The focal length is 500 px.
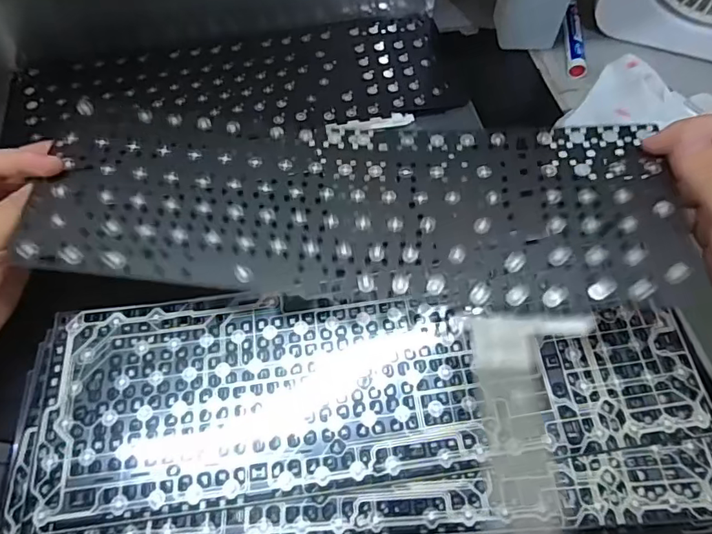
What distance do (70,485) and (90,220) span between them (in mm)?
141

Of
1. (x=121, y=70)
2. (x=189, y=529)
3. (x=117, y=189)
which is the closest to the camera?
(x=189, y=529)

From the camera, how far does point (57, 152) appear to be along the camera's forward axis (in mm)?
304

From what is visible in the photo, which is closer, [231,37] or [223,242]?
[223,242]

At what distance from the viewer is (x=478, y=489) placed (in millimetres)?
270

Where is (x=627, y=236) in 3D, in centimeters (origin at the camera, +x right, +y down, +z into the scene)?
(14.6, -1.7, 26.8)

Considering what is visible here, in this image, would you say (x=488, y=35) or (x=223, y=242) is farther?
(x=488, y=35)

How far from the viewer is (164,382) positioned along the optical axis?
295mm

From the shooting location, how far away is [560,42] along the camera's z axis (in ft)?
1.58

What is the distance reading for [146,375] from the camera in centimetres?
29.6

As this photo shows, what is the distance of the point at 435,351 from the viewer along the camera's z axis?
0.30 m

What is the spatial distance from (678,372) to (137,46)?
1.663 feet

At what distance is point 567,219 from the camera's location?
0.28m

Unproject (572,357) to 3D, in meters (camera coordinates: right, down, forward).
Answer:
(0.126, 0.052, 0.294)

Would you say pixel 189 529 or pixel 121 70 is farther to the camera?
pixel 121 70

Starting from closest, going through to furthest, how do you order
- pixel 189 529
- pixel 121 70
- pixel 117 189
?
pixel 189 529, pixel 117 189, pixel 121 70

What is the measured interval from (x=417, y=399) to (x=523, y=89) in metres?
0.32

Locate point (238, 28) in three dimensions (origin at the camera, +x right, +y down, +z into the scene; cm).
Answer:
(-11.6, -23.5, 48.1)

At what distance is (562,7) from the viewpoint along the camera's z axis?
439mm

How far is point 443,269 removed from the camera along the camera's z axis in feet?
0.91

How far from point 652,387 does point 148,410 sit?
283 millimetres

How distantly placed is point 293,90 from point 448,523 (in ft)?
1.15

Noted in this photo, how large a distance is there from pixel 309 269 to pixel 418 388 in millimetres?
92
